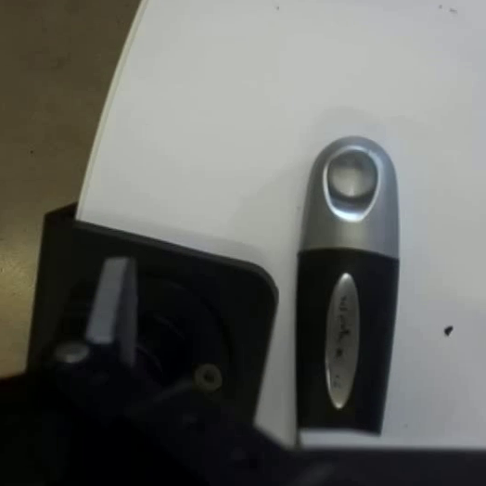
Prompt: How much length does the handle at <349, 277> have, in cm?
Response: around 5.1 centimetres

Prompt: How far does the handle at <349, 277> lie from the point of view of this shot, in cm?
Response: around 19.3 centimetres

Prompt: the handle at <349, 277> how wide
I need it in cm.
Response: around 2.7 centimetres

